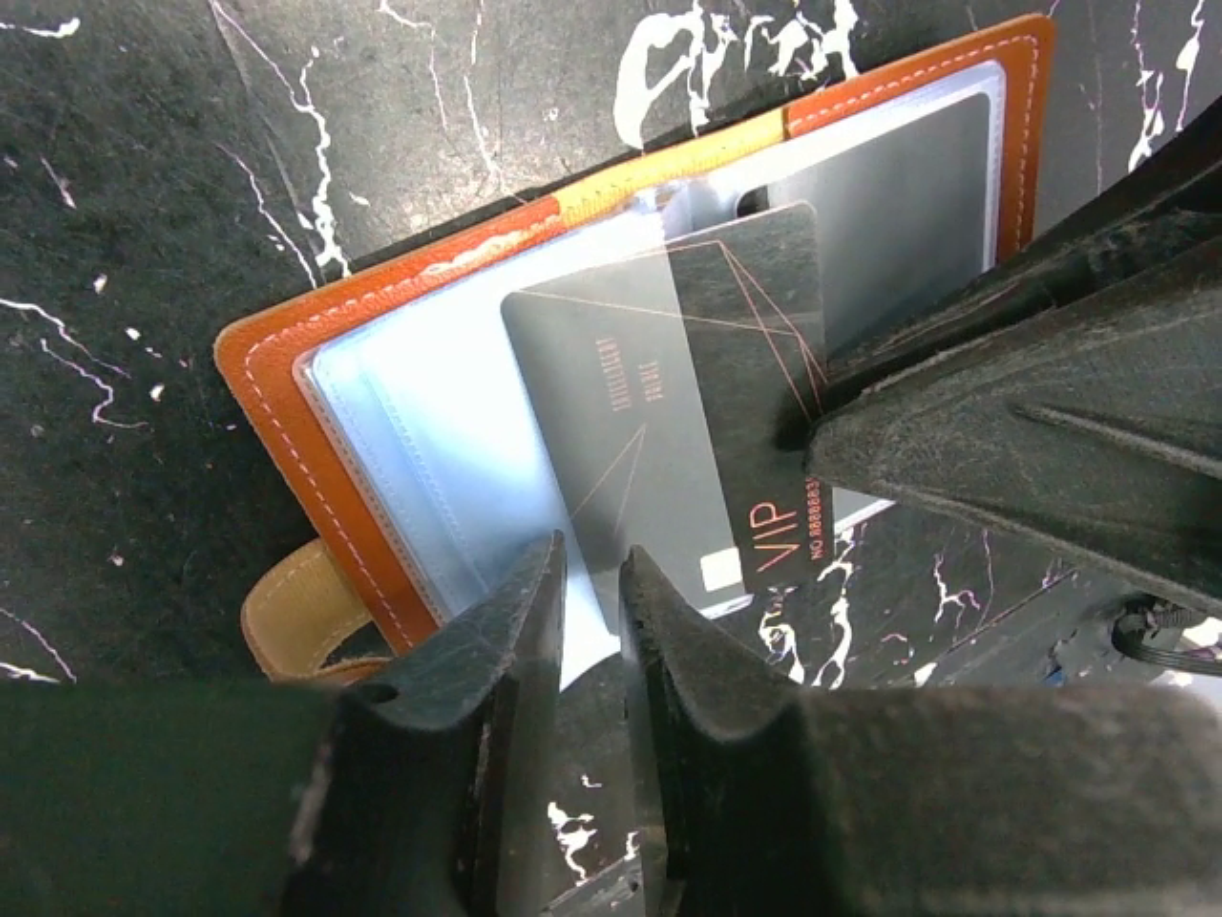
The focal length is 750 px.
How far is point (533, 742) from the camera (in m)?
0.09
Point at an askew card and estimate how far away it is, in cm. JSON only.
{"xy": [669, 362], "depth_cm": 13.2}
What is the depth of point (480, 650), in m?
0.09
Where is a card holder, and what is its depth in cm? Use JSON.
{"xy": [260, 348], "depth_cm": 10.8}
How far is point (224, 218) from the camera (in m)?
0.10
